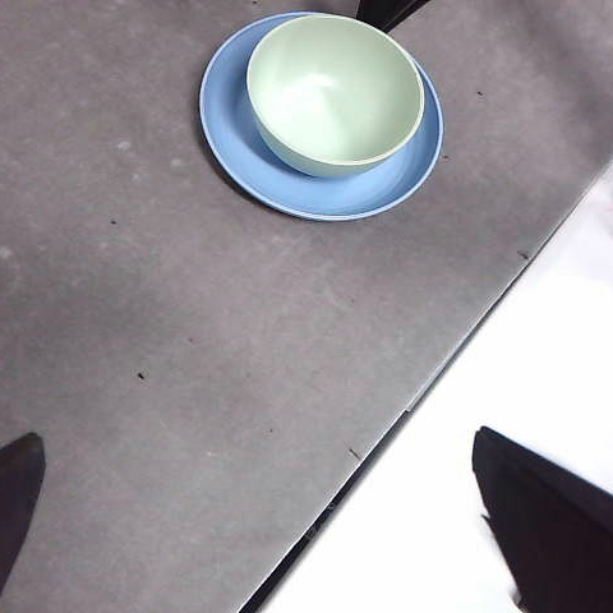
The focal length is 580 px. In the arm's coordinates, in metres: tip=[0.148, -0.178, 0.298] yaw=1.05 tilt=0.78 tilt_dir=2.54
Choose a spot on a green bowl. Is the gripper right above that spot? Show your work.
Green bowl: pixel (336, 92)
Where the gripper would land: (228, 525)
Offset right in the picture ~ 0.085 m
Offset up in the picture ~ 0.346 m
Picture right, in the arm's axes = (cos(yaw), sin(yaw)) = (cos(1.05), sin(1.05)) = (0.498, 0.867)
Picture up, in the arm's axes = (-sin(yaw), cos(yaw)) = (-0.867, 0.498)
Move = offset right * picture right + offset up * picture up = 0.085 * (0.498, 0.867) + 0.346 * (-0.867, 0.498) = (-0.258, 0.246) m
Target = tip + move = (0.148, -0.178) + (-0.258, 0.246) = (-0.110, 0.068) m
Length of the move = sqrt((-0.258)**2 + 0.246**2) = 0.356 m
Lined up (within 0.02 m)? 0.356 >= 0.02, so no
